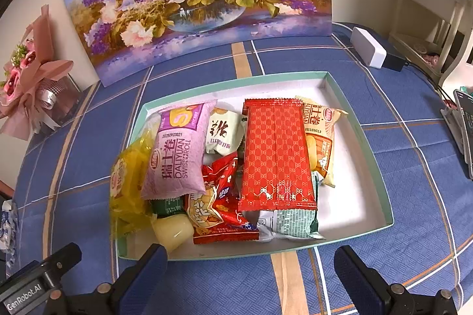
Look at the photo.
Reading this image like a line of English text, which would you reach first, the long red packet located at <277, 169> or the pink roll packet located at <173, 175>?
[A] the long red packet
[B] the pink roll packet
[B] the pink roll packet
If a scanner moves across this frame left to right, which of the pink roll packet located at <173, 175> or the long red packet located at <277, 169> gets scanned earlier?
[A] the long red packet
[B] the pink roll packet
[B] the pink roll packet
